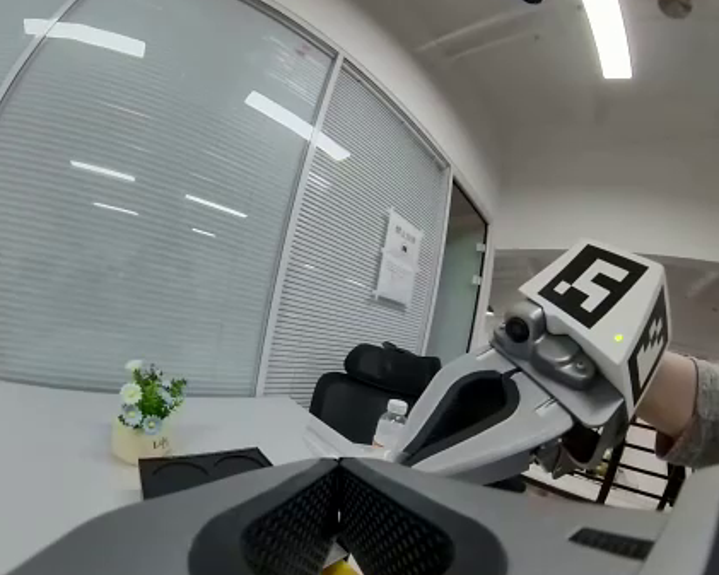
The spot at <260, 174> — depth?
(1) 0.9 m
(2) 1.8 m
(1)
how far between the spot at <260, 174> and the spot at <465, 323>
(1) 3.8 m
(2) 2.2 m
(2)
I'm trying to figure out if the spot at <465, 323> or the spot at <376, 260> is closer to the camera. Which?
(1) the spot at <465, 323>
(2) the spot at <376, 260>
(2)
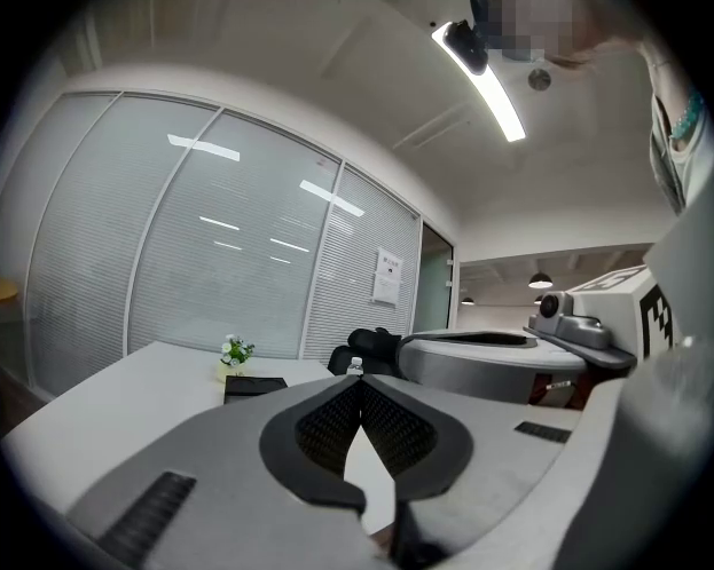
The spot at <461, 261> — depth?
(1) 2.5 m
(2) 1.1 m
(1)
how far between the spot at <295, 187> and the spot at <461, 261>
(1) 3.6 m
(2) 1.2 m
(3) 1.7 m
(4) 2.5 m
(4)
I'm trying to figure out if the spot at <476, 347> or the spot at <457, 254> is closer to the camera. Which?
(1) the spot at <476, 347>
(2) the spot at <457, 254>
(1)
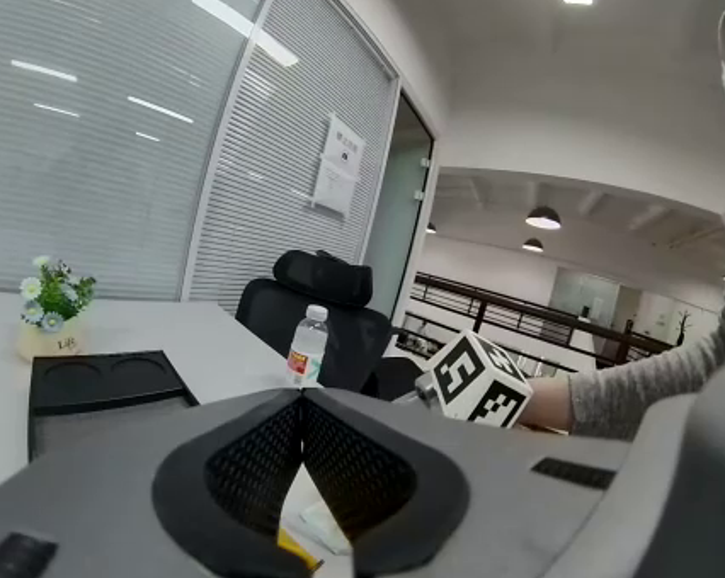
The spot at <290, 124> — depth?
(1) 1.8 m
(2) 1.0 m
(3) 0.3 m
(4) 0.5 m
(2)
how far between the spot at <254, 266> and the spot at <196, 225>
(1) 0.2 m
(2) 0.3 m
(2)
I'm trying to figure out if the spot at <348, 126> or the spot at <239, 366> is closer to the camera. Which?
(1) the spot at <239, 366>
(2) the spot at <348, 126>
(1)
